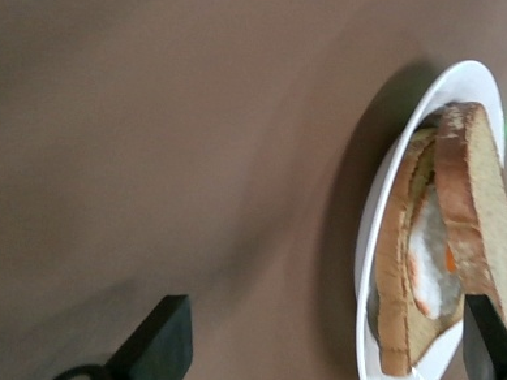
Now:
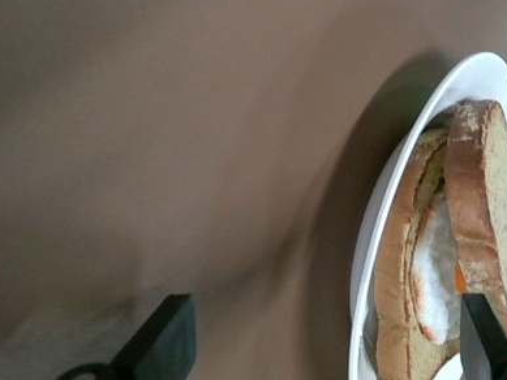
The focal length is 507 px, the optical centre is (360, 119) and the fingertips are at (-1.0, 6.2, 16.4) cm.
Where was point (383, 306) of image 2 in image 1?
[383, 284]
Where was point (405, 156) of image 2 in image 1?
[400, 153]
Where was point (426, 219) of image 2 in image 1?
[420, 207]
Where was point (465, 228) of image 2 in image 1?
[453, 213]
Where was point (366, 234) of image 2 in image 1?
[368, 222]
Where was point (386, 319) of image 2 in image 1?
[386, 295]
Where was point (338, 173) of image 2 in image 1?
[342, 168]
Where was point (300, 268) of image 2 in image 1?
[310, 250]
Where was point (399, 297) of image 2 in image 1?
[397, 275]
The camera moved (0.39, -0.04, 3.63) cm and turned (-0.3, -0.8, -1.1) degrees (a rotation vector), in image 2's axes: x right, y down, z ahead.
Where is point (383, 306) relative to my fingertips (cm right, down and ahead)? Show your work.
In image 1: (383, 284)
Lens distortion: small
Corrected for the turn = (383, 284) rotated by (0.3, 0.8, 1.1) degrees = (387, 282)
Shift in y = 282 − 306 = -24 px
Pixels from centre = 282 − 119 = 163 px
Depth = (focal length × move down − pixels from centre × move ahead) ÷ shift = (507 × (-0.04) − 163 × 3.63) ÷ (-24) = (-20.28 − 591.69) ÷ (-24) = -611.97 ÷ (-24) = 25.5 cm
Right of the camera = (x − centre x) × depth ÷ focal length = (383 − 360) × 25.5 ÷ 507 = 1.2 cm
Down from the camera = (y − centre y) × depth ÷ focal length = (306 − 119) × 25.5 ÷ 507 = 9.4 cm
From the fingertips = (right, down, depth) − fingertips = (1.2, 9.4, 25.5) − (-1.0, 6.2, 16.4) = (2.2, 3.2, 9.1) cm
Between the fingers? no
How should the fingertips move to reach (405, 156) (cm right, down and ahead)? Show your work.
In image 1: (400, 153)
Lens distortion: small
Corrected for the turn = (400, 153) rotated by (0.3, 0.8, 1.1) degrees = (406, 151)
Shift in y = 151 − 156 = -5 px, too small to triangulate
Depth by eye ≈ 20.2 cm
Right of the camera = (x − centre x) × depth ÷ focal length = (405 − 360) × 20.2 ÷ 507 = 1.8 cm
Down from the camera = (y − centre y) × depth ÷ focal length = (156 − 119) × 20.2 ÷ 507 = 1.5 cm
From the fingertips = (right, down, depth) − fingertips = (1.8, 1.5, 20.2) − (-1.0, 6.2, 16.4) = (2.8, -4.7, 3.8) cm
Between the fingers? no
